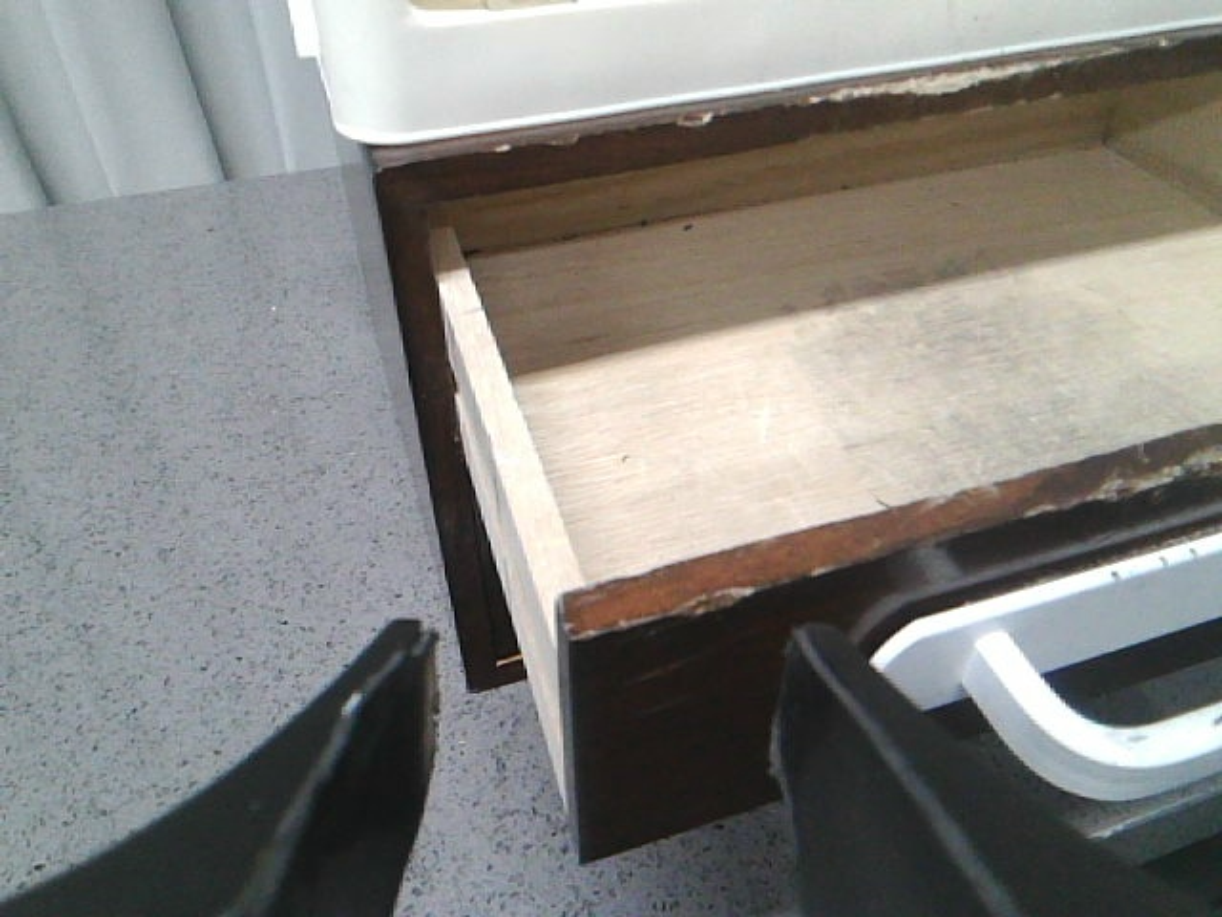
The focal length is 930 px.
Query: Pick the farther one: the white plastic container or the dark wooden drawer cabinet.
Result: dark wooden drawer cabinet
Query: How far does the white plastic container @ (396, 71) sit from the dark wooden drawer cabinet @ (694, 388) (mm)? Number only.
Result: 136
